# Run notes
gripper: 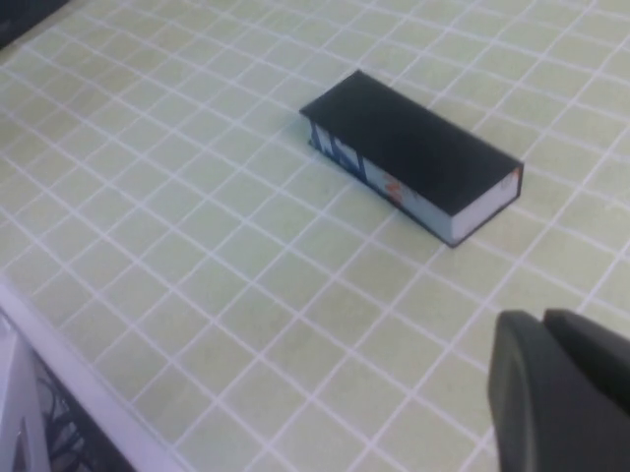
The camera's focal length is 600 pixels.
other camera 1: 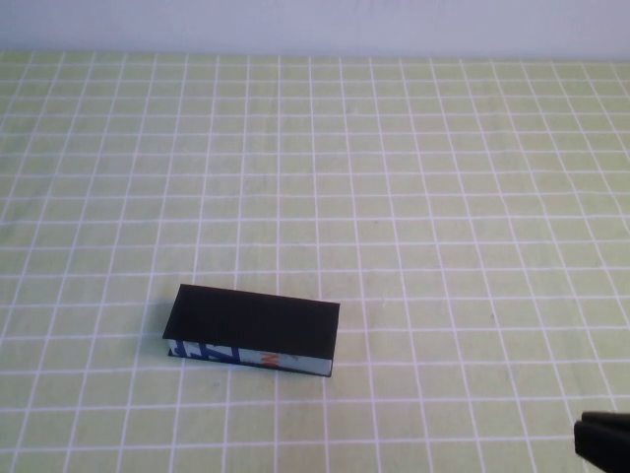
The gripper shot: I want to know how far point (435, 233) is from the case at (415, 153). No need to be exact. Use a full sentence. The actual distance between point (435, 233) and the case at (415, 153) is close to 61 mm.
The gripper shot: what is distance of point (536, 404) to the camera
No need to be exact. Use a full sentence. Along the camera's viewing axis, point (536, 404) is 83 mm out.
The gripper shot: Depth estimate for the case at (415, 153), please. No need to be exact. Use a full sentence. Relative to the camera, the case at (415, 153) sits at a depth of 438 mm.
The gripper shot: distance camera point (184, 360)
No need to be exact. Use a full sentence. By my estimate, point (184, 360) is 410 mm from the camera.
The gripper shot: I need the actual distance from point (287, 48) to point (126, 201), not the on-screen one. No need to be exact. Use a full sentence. The Euclidean distance from point (287, 48) to point (126, 201) measures 232 mm.
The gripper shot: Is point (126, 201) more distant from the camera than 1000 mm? no
